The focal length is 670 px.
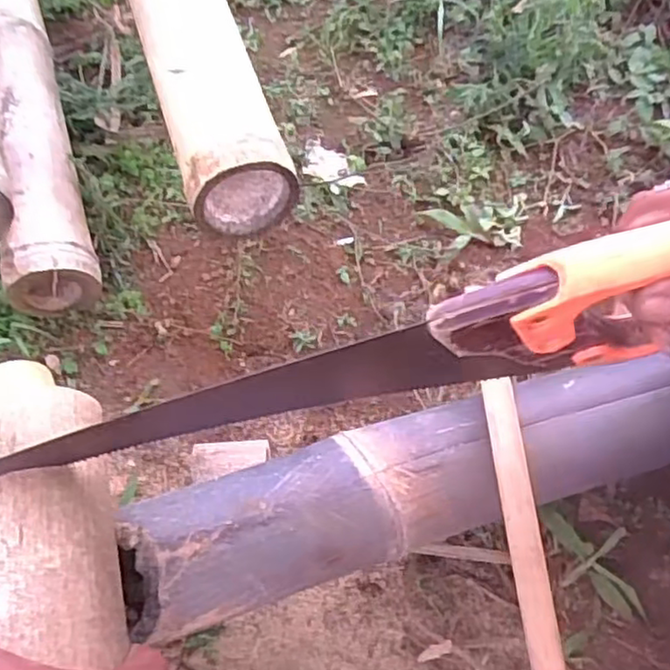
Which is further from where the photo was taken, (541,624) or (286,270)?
(286,270)

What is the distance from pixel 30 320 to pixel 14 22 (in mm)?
345

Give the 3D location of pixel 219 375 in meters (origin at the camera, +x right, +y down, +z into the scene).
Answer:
(-0.117, 0.041, 0.676)

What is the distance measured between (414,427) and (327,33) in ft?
2.164

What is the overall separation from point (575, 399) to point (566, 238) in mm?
307

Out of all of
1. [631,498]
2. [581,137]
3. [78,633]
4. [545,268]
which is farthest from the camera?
[581,137]

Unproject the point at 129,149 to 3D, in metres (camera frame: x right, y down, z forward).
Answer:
(-0.244, -0.219, 0.808)

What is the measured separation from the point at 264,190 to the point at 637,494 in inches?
16.72

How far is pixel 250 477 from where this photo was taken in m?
0.466

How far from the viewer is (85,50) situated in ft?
3.049

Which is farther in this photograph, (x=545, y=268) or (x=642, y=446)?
(x=642, y=446)

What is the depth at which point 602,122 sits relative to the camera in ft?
2.779

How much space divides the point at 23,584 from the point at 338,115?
26.65 inches

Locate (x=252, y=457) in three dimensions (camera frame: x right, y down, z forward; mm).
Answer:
(-68, 101, 547)

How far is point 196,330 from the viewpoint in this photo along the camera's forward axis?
700 millimetres

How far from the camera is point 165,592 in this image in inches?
16.59

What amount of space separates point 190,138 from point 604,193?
1.597 ft

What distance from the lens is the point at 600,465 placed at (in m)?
0.520

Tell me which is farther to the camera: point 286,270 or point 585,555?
point 286,270

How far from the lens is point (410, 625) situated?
531 mm

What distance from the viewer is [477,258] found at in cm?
74.5

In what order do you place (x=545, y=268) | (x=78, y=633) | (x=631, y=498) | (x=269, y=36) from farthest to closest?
(x=269, y=36), (x=631, y=498), (x=78, y=633), (x=545, y=268)

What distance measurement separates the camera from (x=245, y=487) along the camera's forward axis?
459mm
